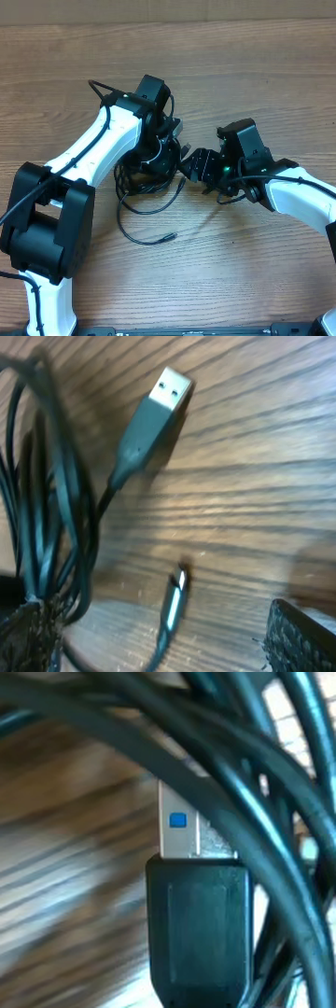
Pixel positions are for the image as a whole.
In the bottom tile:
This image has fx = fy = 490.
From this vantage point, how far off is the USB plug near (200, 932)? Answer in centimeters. 8.9 centimeters, roughly.
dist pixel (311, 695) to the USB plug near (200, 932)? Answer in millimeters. Roughly 48 millimeters in a straight line.
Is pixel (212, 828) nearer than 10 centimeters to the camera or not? yes
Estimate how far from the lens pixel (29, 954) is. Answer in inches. 4.9 inches.
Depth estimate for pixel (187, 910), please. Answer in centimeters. I'd estimate 8.8 centimeters.
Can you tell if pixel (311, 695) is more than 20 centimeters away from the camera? no
